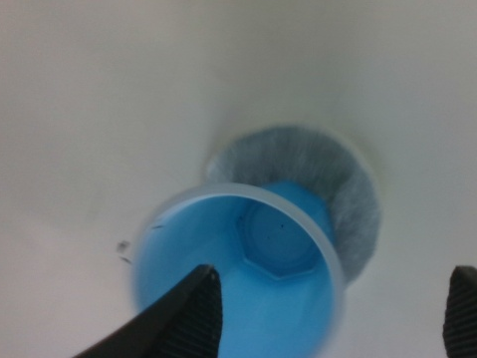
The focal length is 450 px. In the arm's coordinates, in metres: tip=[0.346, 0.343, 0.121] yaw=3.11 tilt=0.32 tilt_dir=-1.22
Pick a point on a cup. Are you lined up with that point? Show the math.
Cup: at (240, 260)
Going straight down, the gripper lands at: (346, 240)
Offset right in the picture ~ -0.051 m
Offset up in the picture ~ -0.013 m
Picture right, in the arm's axes = (cos(yaw), sin(yaw)) = (cos(3.11), sin(3.11)) = (-1.000, 0.032)
Picture up, in the arm's axes = (-sin(yaw), cos(yaw)) = (-0.032, -1.000)
Move = offset right * picture right + offset up * picture up = -0.051 * (-1.000, 0.032) + (-0.013) * (-0.032, -1.000) = (0.051, 0.011) m
Goal = tip + move = (0.346, 0.343) + (0.051, 0.011) = (0.397, 0.354) m
Length of the move = sqrt(0.051**2 + 0.011**2) = 0.052 m
Lined up (within 0.02 m)? 0.052 >= 0.02, so no
